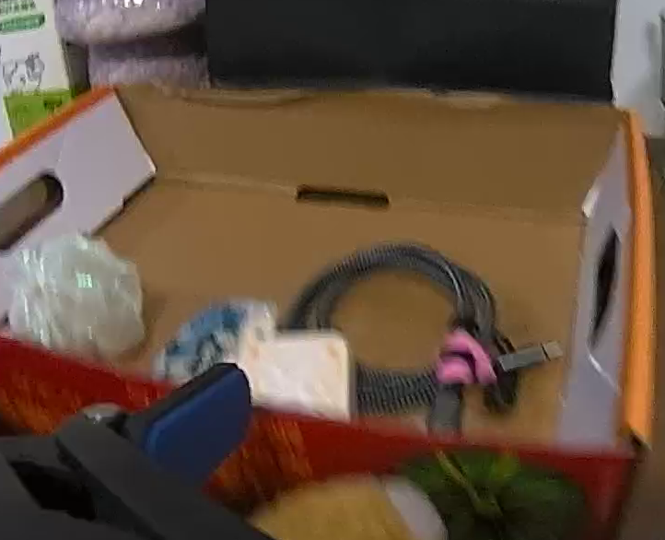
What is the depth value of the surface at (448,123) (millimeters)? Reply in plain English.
The distance between the lens and the surface at (448,123) is 361 millimeters.
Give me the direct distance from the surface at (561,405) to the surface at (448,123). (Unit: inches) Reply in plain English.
The estimated distance from the surface at (448,123) to the surface at (561,405) is 6.9 inches.
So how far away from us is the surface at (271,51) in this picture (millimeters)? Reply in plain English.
Relative to the camera, the surface at (271,51) sits at a depth of 417 millimeters.
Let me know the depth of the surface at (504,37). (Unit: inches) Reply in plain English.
The depth of the surface at (504,37) is 14.2 inches.
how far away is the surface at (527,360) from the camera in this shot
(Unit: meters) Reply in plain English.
Relative to the camera, the surface at (527,360) sits at a depth of 0.266 meters.
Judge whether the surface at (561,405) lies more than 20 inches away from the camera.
no
